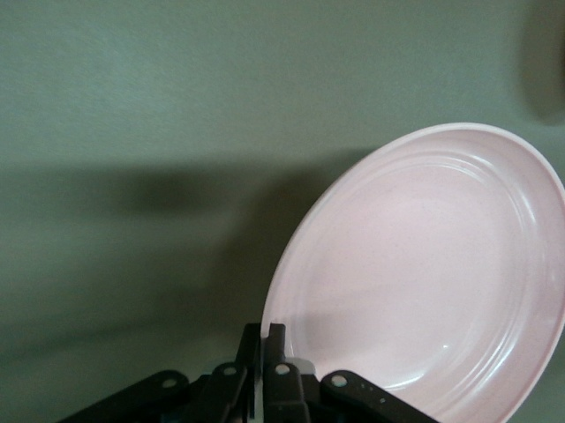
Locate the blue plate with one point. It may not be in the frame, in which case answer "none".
none
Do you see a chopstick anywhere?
No.
